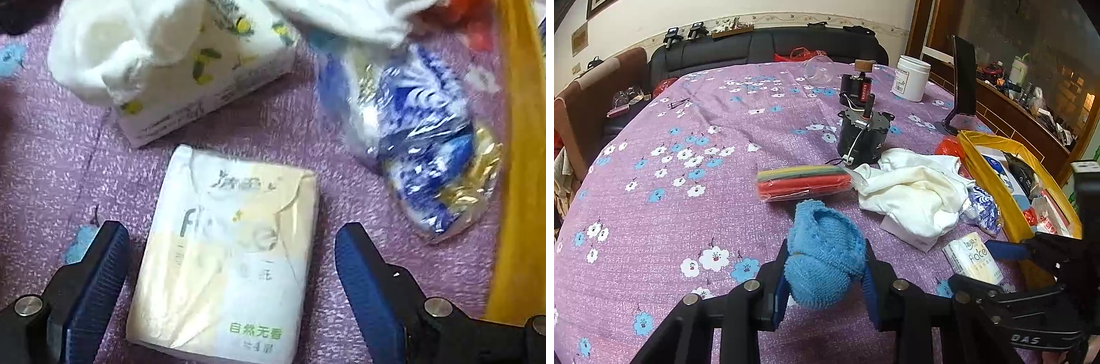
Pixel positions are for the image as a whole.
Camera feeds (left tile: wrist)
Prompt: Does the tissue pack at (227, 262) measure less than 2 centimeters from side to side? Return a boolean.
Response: False

